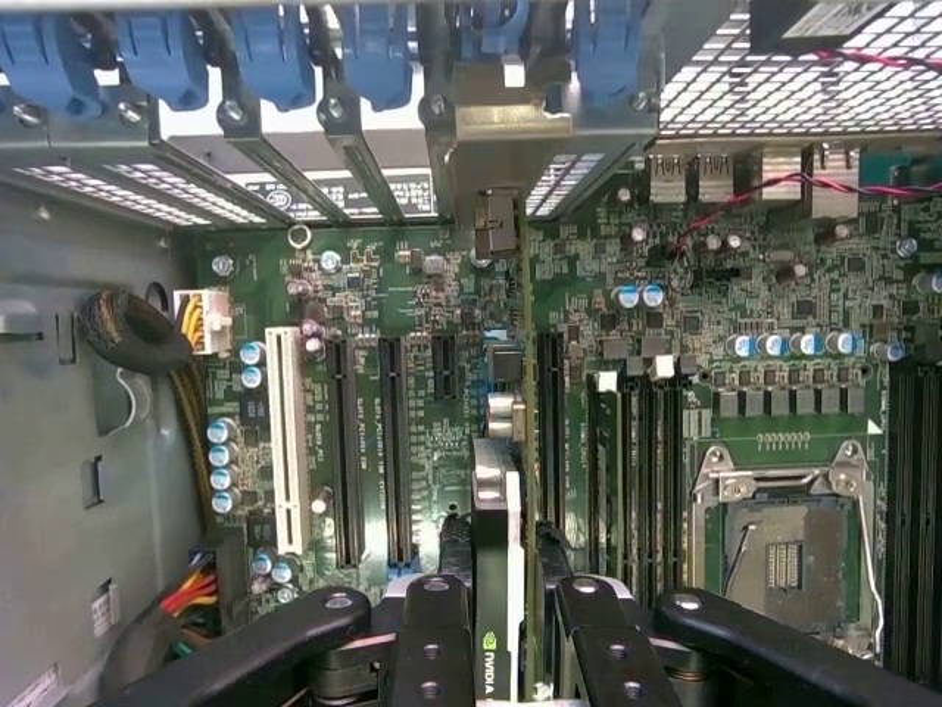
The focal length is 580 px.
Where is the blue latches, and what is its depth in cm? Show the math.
Position in the image: (267, 50)
Edge pixels: (239, 65), (308, 49)
Apparent size = sqrt((308 - 239)^2 + (65 - 49)^2) = 71 px
Physical size ≈ 1.2 cm
Depth = focal length * physical size / apparent size = 580 * 1.2 / 71 = 9.8 cm
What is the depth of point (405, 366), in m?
0.23
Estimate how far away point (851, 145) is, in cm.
19.6
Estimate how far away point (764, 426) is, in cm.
23.3
